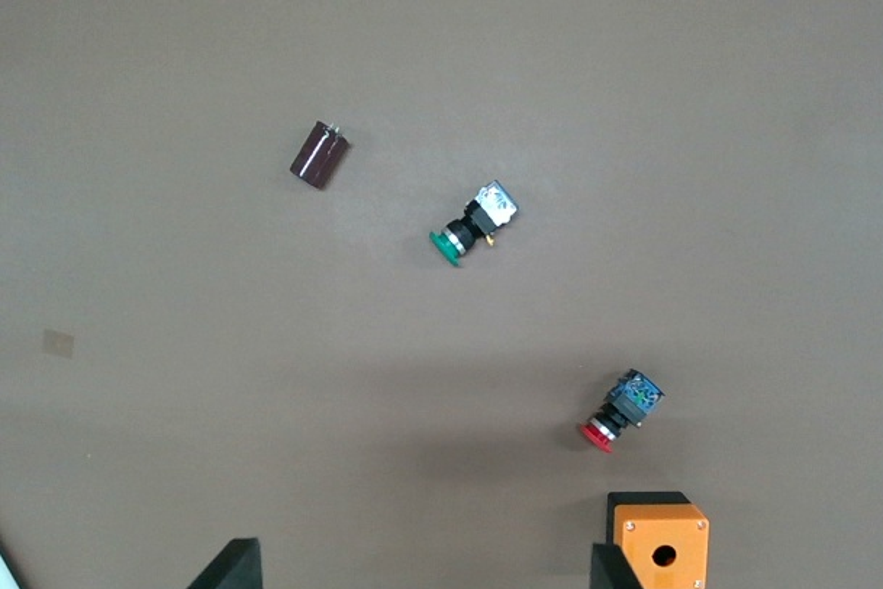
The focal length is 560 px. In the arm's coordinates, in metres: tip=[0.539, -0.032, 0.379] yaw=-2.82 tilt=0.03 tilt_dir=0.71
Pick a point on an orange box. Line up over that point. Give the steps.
Orange box: pixel (658, 528)
Going straight down, the gripper lands at: (462, 362)
Error right in the picture ≈ 0.176 m
Error up in the picture ≈ -0.142 m
Picture right, in the arm's axes = (cos(yaw), sin(yaw)) = (cos(-2.82), sin(-2.82)) = (-0.949, -0.316)
Picture up, in the arm's axes = (-sin(yaw), cos(yaw)) = (0.316, -0.949)
Move = error right · picture right + error up · picture up = 0.176 · (-0.949, -0.316) + (-0.142) · (0.316, -0.949) = (-0.212, 0.079) m
Target = tip + move = (0.539, -0.032) + (-0.212, 0.079) = (0.327, 0.047) m
Length of the move = √((-0.212)² + 0.079²) = 0.226 m
Lined up before the move (within 0.02 m)? 0.226 ≥ 0.02, so no
